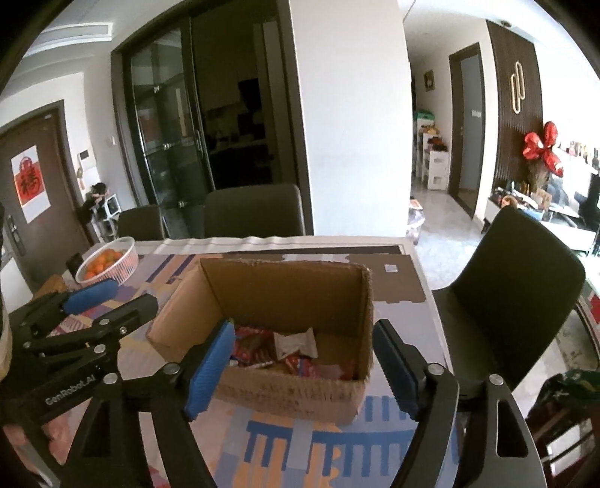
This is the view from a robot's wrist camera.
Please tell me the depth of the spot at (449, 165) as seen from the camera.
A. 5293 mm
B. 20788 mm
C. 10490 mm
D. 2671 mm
D.
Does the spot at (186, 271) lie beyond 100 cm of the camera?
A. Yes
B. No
B.
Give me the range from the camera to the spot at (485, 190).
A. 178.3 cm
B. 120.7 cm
A.
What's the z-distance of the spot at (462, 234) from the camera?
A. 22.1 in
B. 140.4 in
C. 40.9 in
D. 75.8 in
D.
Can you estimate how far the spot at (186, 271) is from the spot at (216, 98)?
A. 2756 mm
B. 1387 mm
B.
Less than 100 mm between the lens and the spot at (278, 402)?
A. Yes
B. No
B.
